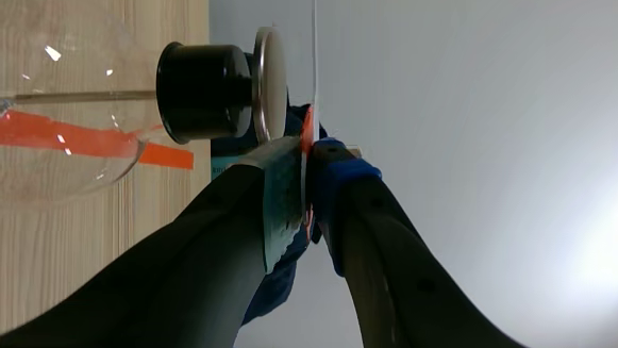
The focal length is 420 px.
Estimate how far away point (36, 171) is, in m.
0.24
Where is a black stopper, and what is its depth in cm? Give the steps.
Pixel: (204, 87)
Opposite edges: (156, 93), (251, 93)
Span in the image = 251 − 156 = 95 px
True span ≈ 3.3 cm
Depth = focal length × true span ÷ span in the image = 420 × 3.3 ÷ 95 = 14.6 cm
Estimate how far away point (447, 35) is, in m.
1.00
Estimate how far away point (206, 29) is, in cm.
54.4
